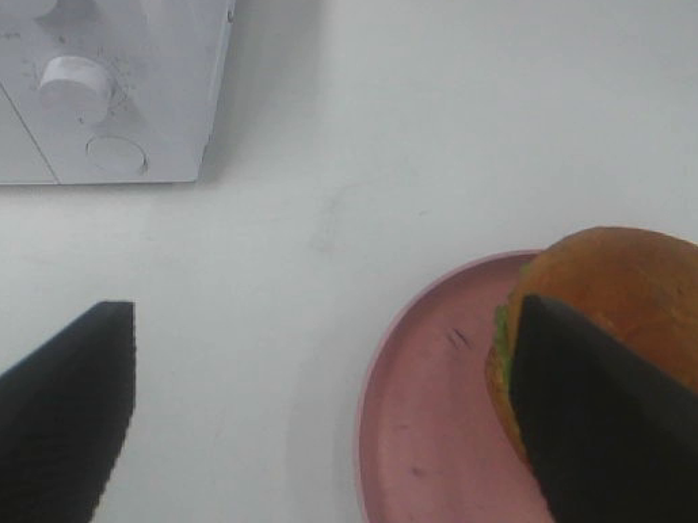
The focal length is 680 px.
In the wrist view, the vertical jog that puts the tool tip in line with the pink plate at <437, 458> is 17.4 cm down.
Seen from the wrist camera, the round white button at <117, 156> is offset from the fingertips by 11.9 cm to the left.
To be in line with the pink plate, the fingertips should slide 5.8 cm to the right.
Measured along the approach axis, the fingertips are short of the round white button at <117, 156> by 28.9 cm.
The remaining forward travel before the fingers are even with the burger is 12.9 cm.
